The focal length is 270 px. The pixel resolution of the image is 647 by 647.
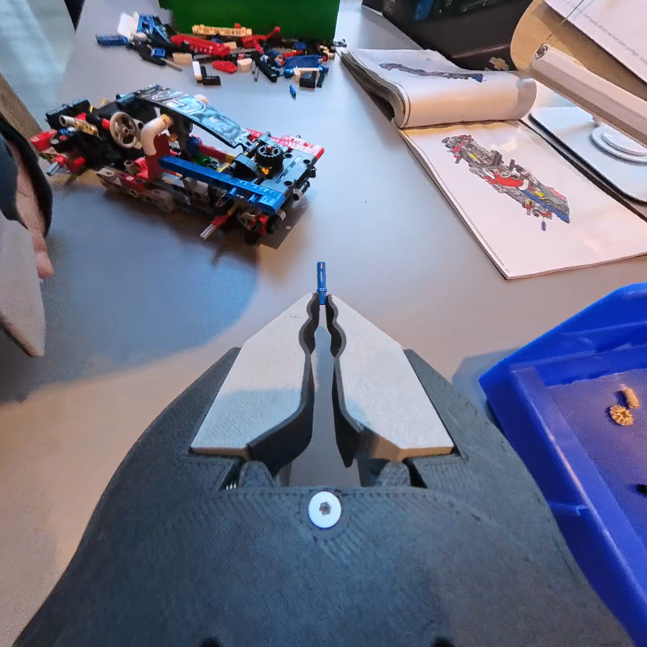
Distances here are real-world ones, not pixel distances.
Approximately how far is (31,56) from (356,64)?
9.773 ft

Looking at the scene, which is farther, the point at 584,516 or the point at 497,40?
the point at 497,40

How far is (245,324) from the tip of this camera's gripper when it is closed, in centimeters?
7.0

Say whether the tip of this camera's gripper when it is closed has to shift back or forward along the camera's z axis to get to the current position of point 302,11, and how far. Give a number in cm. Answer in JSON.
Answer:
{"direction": "forward", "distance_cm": 30.2}

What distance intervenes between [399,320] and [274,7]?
1.920 ft

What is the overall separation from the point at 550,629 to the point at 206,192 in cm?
27.6

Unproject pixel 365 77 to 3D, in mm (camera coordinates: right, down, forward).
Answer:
(61, -359, 395)

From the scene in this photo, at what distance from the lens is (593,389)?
0.19 m

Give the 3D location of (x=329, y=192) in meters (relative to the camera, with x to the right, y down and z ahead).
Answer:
(0.006, -0.133, 0.276)

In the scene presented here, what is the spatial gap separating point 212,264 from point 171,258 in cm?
3.3

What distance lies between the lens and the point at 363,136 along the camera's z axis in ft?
1.11

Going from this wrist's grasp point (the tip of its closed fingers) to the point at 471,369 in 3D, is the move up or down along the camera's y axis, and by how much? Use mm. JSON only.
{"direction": "down", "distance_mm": 46}

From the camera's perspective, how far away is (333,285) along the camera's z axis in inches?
8.53

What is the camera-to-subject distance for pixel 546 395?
13.0 cm

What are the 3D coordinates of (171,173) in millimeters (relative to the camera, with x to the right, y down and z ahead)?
(-144, -142, 257)

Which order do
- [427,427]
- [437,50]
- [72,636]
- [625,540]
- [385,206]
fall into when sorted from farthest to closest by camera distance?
[437,50]
[385,206]
[625,540]
[427,427]
[72,636]

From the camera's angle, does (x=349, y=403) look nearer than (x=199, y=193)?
Yes

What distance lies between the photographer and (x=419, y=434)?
0.222 ft

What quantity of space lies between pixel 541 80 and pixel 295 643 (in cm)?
52.8

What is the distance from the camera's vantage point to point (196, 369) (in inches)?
6.83

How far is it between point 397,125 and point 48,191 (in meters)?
0.36

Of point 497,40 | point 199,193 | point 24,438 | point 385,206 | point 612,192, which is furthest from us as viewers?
point 497,40

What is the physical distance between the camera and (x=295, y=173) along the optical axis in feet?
0.68

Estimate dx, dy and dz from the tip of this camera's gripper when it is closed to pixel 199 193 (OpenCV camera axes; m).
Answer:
(-0.103, -0.095, 0.075)

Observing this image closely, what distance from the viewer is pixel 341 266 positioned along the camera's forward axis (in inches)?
8.96

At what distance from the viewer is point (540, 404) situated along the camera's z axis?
0.13m

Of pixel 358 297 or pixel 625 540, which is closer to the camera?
pixel 625 540
